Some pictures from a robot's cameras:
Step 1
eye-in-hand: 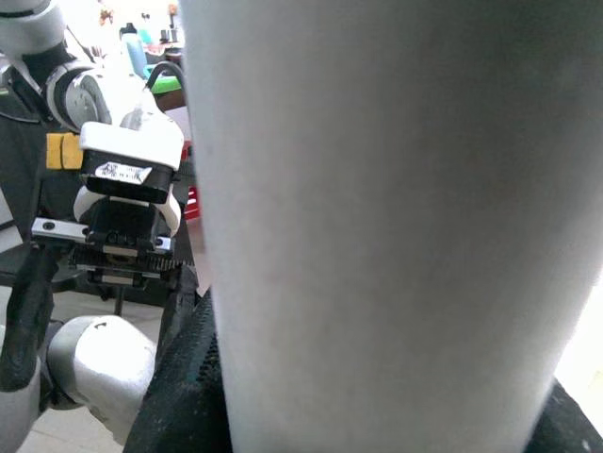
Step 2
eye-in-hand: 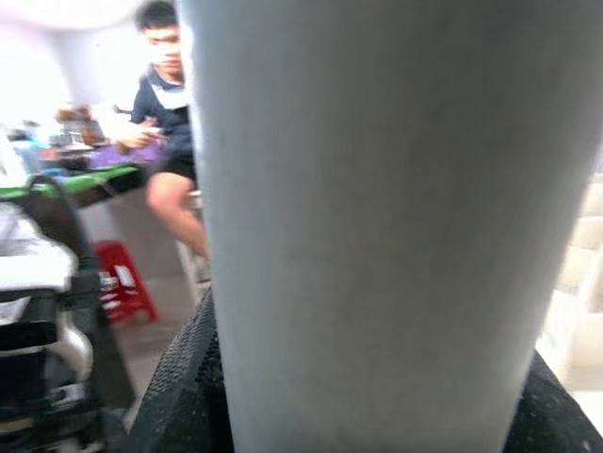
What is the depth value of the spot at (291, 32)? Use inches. 1.5
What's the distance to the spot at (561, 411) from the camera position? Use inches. 2.4
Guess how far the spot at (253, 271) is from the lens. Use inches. 2.0
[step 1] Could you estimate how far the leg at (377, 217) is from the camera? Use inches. 1.8
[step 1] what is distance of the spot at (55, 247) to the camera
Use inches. 9.7
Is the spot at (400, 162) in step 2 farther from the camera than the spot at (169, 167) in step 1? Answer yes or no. no
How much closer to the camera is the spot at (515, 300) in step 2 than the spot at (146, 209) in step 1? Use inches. 6.4
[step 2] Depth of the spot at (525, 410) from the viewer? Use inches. 2.4
